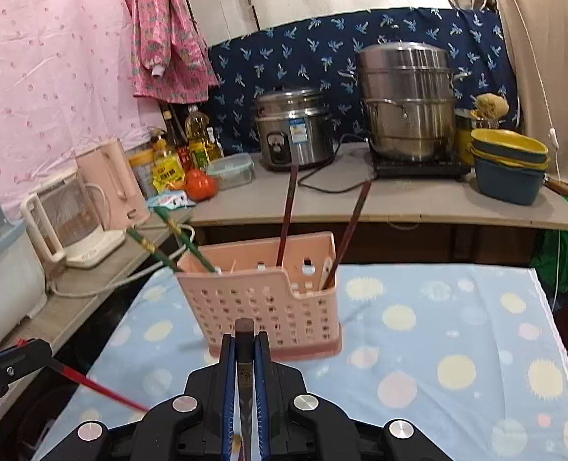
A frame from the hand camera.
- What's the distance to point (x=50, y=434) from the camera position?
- 27.3 cm
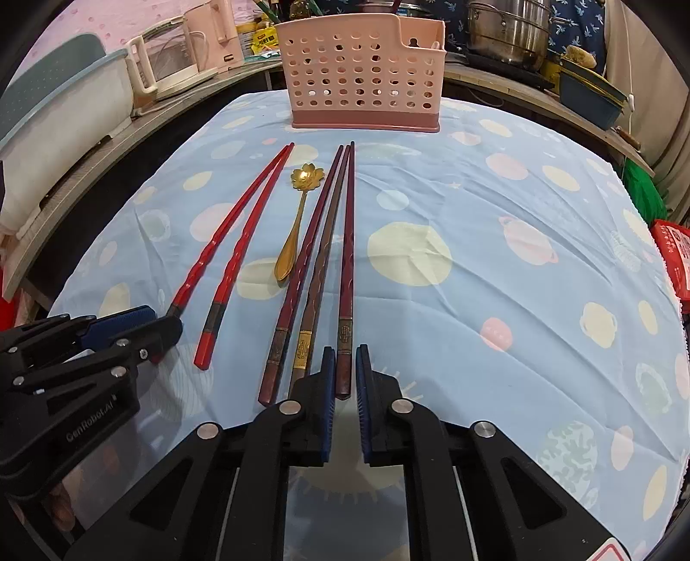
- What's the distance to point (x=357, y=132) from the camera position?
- 26.1 cm
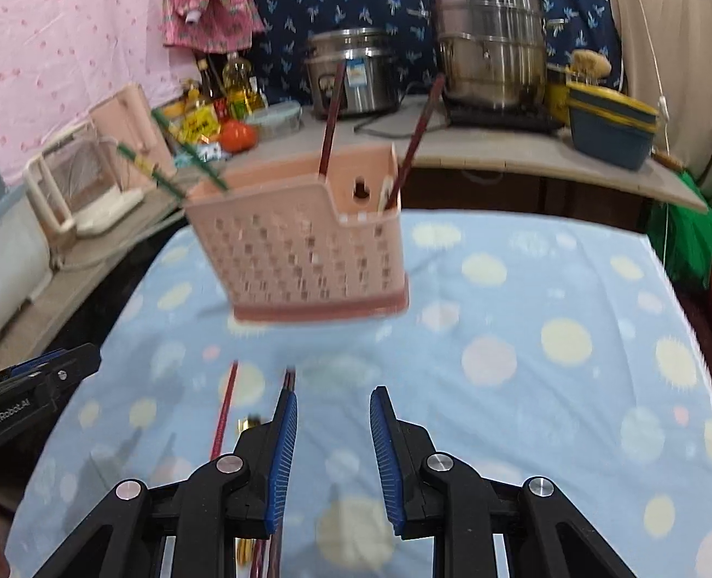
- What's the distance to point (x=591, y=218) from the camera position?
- 63.2 cm
